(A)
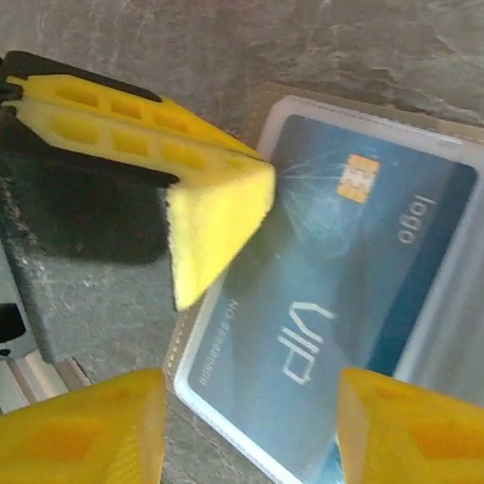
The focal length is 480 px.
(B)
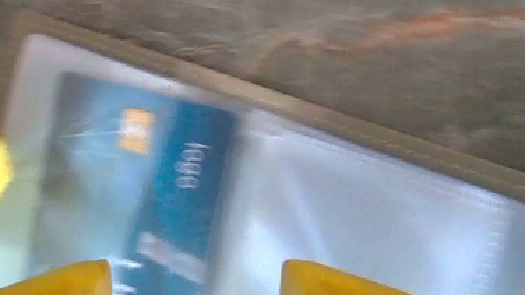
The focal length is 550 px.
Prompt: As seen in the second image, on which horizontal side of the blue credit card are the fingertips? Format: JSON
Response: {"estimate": "right"}

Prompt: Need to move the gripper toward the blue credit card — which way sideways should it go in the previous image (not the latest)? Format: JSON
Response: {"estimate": "right"}

